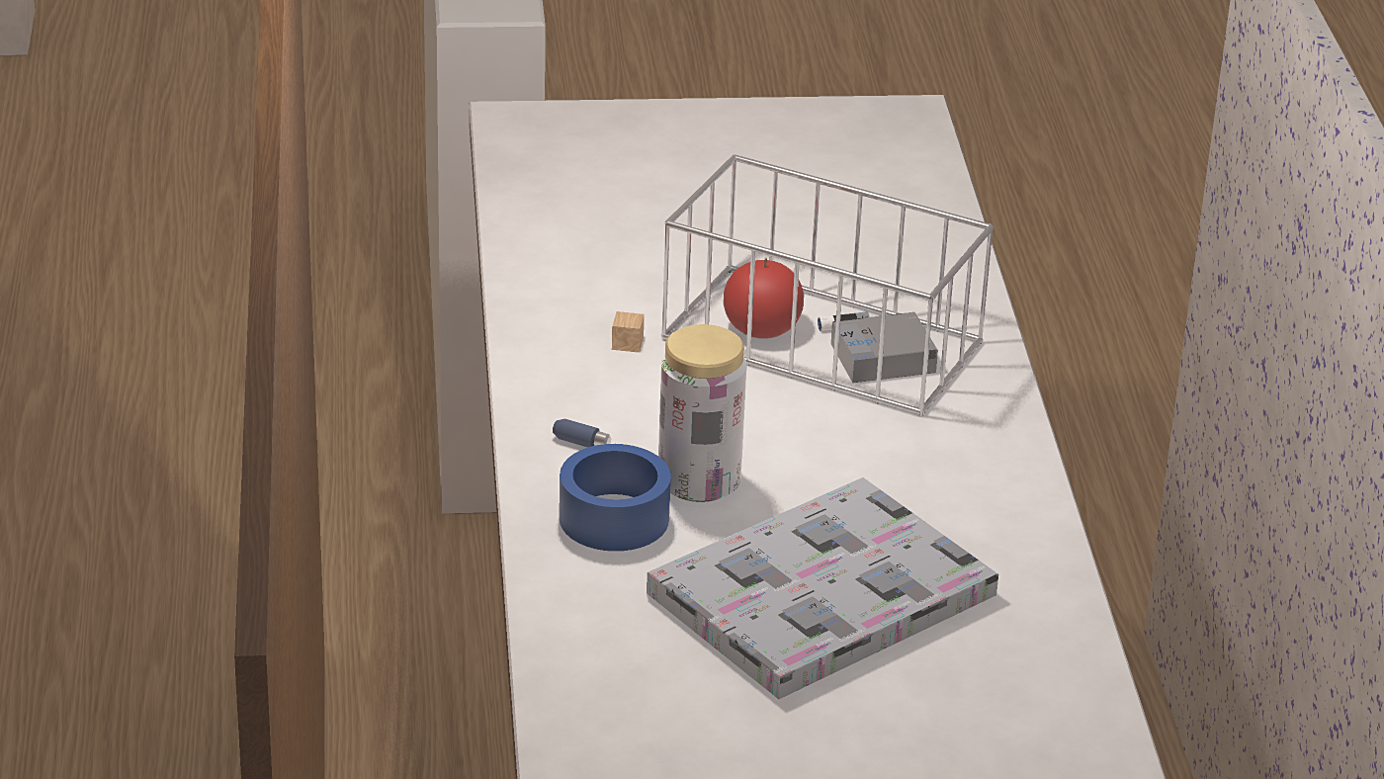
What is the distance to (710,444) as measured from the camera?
2.953 metres

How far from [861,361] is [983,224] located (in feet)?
0.577

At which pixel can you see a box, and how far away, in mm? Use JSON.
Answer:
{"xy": [821, 586], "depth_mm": 2852}

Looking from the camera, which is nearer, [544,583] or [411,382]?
[544,583]

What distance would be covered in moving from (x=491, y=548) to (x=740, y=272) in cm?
111.5

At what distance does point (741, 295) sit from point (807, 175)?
0.462 ft

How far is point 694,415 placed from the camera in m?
2.936

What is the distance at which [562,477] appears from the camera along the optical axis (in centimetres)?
293.5

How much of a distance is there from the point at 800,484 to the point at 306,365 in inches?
25.45

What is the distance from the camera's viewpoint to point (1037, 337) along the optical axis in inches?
184.73

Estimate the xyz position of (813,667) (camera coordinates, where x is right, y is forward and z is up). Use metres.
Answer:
(0.102, 2.768, -0.234)

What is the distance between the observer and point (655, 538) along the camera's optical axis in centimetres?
294.0

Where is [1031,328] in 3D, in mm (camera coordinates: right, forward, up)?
(486, 4711, 87)

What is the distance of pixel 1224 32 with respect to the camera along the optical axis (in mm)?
5510

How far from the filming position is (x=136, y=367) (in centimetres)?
455.2

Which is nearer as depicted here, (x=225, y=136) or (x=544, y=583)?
(x=544, y=583)

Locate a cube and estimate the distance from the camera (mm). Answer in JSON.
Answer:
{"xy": [628, 331], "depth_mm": 3189}

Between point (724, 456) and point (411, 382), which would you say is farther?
point (411, 382)

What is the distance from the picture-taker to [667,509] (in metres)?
2.947
